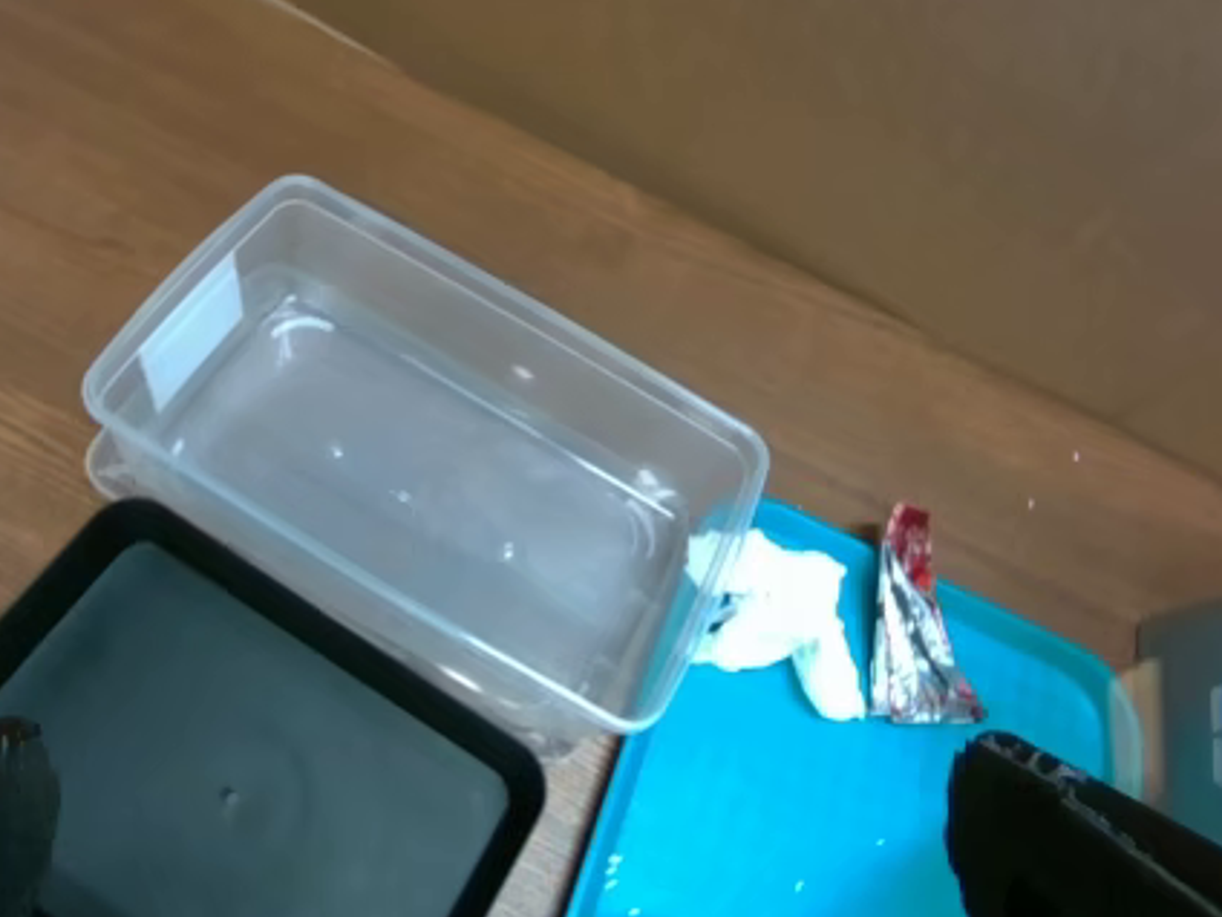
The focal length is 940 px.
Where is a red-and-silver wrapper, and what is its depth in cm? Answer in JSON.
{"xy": [923, 693], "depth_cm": 55.6}
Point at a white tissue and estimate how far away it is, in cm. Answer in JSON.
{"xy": [782, 583], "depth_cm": 55.7}
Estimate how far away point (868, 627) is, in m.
0.578
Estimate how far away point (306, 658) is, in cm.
49.8
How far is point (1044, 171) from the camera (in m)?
0.575
